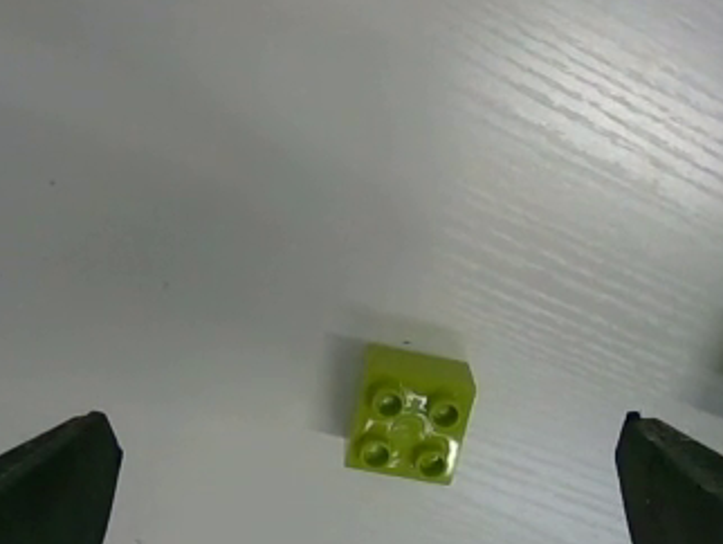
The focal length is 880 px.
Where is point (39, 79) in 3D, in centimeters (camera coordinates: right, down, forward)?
(-8.4, -5.0, 23.5)

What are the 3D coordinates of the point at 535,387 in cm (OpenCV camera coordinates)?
(5.2, 3.5, 26.1)

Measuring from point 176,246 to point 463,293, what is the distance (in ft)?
0.269

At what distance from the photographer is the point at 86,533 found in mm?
138

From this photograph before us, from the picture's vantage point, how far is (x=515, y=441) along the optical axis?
0.266 m

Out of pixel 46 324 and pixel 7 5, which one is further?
pixel 46 324

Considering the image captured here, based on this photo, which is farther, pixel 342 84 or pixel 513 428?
pixel 513 428

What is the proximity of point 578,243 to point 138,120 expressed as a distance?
0.125 m

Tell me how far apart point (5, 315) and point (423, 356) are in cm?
11.9

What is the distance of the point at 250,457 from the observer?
0.875ft

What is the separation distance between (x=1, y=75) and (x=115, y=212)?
0.045 m

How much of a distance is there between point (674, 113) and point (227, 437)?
0.519ft

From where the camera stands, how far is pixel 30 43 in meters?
0.233

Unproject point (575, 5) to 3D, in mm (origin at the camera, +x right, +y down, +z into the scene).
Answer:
(56, -69, 231)

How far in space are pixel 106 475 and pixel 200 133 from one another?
11.6cm

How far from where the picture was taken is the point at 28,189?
243 mm

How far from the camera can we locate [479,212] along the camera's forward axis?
246 millimetres

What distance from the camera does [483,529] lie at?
0.275m

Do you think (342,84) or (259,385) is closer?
(342,84)

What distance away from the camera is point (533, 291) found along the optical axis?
25.3cm

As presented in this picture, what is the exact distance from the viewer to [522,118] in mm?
239
